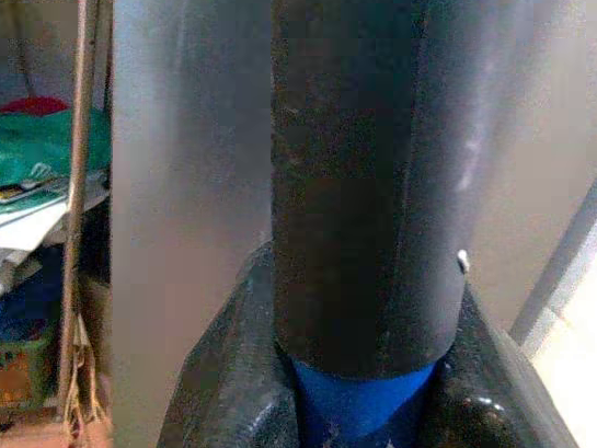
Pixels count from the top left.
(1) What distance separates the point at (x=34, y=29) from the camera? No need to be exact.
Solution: The camera is 87 cm from the point at (x=34, y=29).
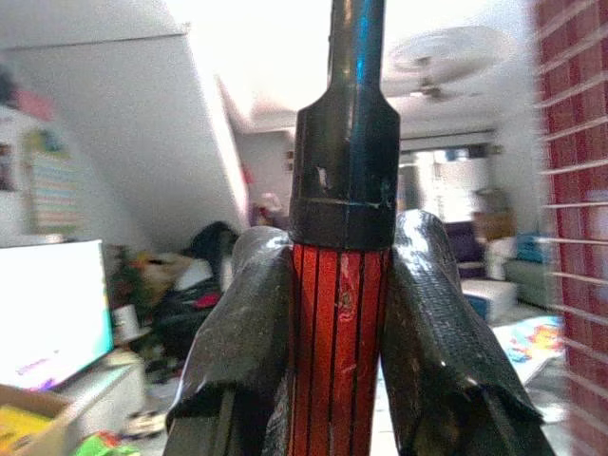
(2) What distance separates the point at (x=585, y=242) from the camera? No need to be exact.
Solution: The camera is 51 cm from the point at (x=585, y=242).
